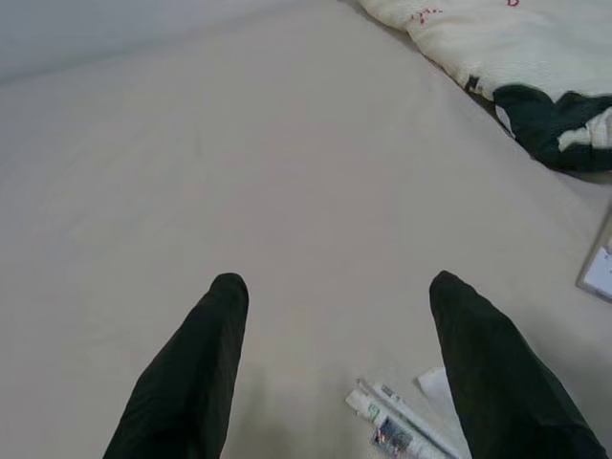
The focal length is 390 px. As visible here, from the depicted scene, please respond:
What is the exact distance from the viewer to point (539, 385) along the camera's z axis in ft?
0.212

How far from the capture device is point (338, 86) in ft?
1.885

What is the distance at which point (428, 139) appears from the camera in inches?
18.80

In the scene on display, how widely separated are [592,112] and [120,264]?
53.2 centimetres

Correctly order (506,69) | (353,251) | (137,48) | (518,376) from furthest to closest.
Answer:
(137,48) > (506,69) > (353,251) > (518,376)

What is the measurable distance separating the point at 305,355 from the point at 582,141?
35.2 centimetres

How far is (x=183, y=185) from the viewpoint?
0.488m

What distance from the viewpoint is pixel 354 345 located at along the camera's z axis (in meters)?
0.338

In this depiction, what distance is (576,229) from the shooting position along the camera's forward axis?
0.377 m

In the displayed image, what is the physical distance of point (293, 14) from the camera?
768 millimetres

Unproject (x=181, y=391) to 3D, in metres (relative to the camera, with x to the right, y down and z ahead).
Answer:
(-0.021, 0.026, 0.063)

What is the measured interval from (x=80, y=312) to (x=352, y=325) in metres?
0.277

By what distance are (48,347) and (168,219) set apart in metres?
0.175

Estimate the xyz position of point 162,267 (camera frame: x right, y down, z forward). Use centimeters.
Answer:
(-15.7, 4.1, 41.7)

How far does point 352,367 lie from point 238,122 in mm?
375

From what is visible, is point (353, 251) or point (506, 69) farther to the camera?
point (506, 69)

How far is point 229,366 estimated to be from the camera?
3.20 inches

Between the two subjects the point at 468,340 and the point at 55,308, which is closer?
the point at 468,340

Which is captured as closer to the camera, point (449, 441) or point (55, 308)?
point (449, 441)

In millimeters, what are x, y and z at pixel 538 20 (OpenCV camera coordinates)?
(310, -281, 518)

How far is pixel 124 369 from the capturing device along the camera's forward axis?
35.5 cm

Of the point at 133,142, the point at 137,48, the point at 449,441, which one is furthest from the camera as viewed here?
the point at 137,48

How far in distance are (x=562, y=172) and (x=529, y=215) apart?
0.076m
